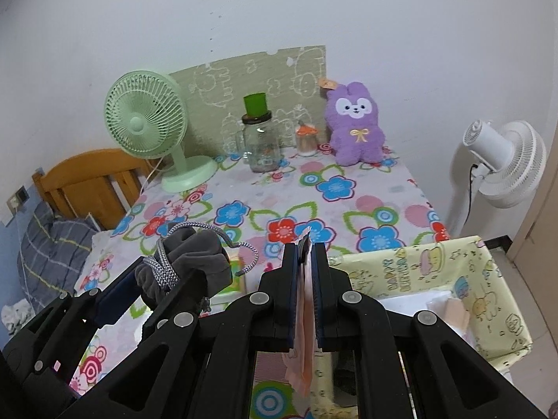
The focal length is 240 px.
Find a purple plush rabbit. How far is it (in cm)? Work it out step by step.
Pixel: (356, 125)
Edge pixels: (326, 125), (378, 116)
Size in the image = √((378 - 326)² + (125 - 116)²) = 53 px
Real size ≈ 13.2 cm
Depth = focal length × real size / size in the image = 240 × 13.2 / 53 = 59.8 cm
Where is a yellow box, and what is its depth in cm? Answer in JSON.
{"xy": [442, 274], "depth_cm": 24.2}
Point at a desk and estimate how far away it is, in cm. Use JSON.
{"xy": [344, 195], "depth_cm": 47.8}
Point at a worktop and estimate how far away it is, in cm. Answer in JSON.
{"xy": [242, 203], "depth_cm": 49.3}
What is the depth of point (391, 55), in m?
0.558
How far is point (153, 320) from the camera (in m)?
0.078
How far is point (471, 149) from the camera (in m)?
0.565
